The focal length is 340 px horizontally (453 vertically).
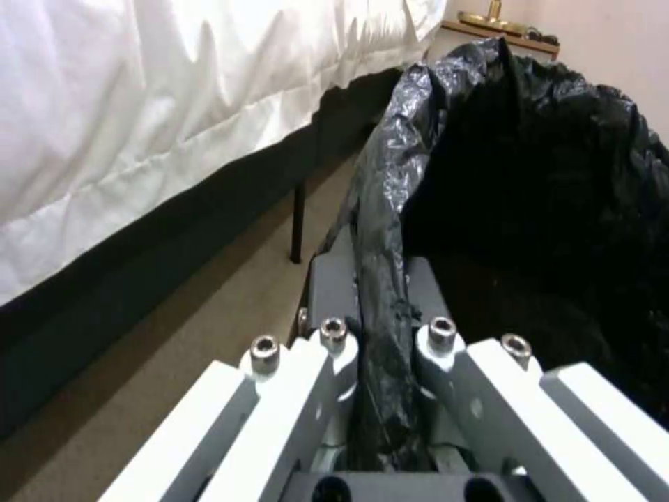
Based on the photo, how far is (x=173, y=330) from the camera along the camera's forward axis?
24.66 inches

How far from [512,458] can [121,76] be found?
0.277 metres

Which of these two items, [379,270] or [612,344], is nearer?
[379,270]

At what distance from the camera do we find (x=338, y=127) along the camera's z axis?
81.7 cm

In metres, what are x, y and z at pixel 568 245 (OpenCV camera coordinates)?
(0.139, -0.001, 0.200)

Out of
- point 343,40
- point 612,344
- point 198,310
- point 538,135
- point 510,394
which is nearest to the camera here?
point 510,394

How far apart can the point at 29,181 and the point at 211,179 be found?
21.7 cm

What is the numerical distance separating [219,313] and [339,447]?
627mm

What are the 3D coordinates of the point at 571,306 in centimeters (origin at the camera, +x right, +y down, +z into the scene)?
(14.7, 2.7, 20.9)

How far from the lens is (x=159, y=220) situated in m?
0.352

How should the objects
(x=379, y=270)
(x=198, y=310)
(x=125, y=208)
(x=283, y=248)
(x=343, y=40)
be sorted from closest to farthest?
(x=379, y=270) < (x=125, y=208) < (x=343, y=40) < (x=198, y=310) < (x=283, y=248)

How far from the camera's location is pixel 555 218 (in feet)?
0.646

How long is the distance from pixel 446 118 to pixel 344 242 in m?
0.065

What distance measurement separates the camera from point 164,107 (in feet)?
0.908

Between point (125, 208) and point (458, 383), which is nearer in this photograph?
point (458, 383)

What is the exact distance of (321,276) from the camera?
109 millimetres

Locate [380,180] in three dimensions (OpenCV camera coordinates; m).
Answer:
(0.016, -0.018, 0.116)

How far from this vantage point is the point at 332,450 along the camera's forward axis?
0.092m

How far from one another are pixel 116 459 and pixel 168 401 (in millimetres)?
88

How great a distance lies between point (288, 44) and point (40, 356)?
32.9 centimetres

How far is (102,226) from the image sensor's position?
0.261 metres

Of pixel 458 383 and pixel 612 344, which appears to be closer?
pixel 458 383

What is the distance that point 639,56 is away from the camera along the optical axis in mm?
1226
